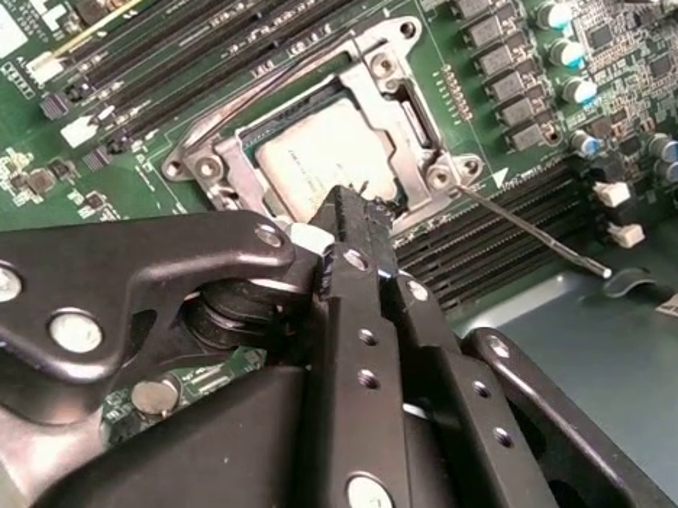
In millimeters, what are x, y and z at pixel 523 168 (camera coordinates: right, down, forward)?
(70, -32, 221)

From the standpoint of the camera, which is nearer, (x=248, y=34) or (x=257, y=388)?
(x=257, y=388)

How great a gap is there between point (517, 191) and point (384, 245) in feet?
0.326

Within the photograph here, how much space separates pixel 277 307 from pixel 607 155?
0.520 ft

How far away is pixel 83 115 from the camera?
0.180m

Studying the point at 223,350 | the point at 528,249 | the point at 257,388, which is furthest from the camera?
the point at 528,249

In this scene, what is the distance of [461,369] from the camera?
0.325 feet

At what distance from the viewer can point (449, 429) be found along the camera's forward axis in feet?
0.292

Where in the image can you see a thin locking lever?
[536, 230]

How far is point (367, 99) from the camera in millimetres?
195

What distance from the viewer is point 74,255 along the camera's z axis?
0.268ft

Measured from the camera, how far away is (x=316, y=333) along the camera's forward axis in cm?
9.8

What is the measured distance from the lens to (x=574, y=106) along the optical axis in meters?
0.212

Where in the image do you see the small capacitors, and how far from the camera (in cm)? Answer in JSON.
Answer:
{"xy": [558, 19], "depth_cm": 19.0}

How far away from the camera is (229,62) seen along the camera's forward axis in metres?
0.188

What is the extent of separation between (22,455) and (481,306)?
0.207 meters

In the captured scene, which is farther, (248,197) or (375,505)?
(248,197)

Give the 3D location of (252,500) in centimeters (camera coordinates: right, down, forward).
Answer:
(-1.0, 2.8, 6.5)

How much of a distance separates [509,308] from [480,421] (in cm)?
16.8
